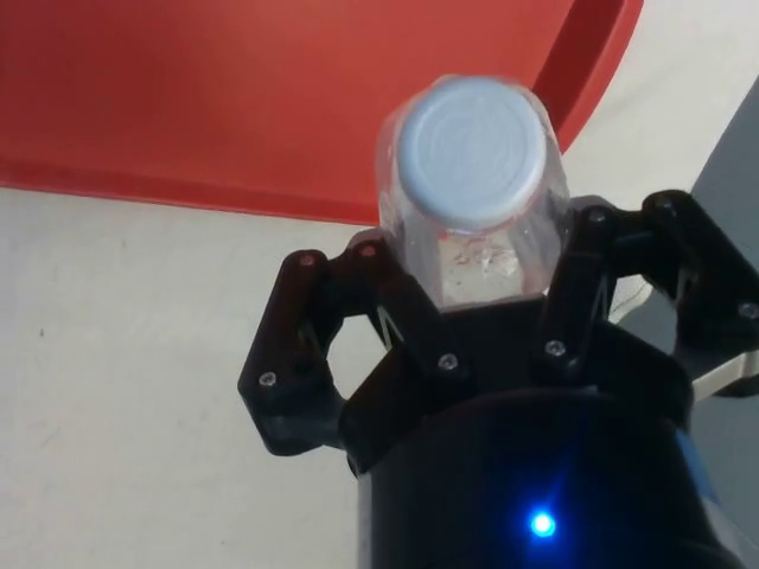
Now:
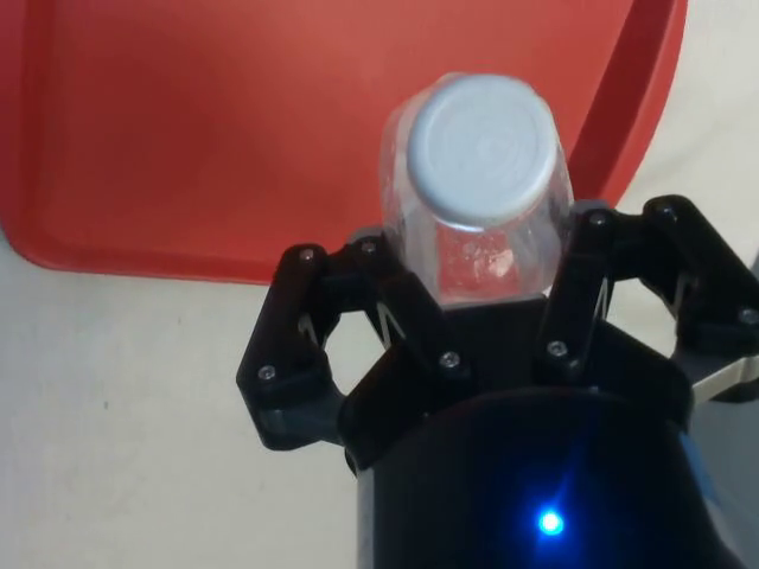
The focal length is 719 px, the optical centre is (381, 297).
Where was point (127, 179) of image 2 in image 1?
[73, 86]
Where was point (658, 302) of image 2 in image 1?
hidden
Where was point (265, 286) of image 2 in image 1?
[220, 212]
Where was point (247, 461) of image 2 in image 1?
[190, 393]
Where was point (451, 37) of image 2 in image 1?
out of view
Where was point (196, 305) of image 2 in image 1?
[144, 229]
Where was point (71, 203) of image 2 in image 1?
[9, 110]
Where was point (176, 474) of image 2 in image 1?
[115, 407]
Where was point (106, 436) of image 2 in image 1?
[41, 368]
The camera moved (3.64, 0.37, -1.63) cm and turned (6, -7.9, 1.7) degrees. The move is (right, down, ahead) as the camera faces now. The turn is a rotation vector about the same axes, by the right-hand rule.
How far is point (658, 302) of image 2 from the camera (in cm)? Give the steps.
Match in image 1: hidden, so can't triangulate
Depth ~ 59.9 cm
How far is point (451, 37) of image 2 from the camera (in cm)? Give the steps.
Match in image 1: out of view, so can't triangulate
Depth ~ 41.5 cm
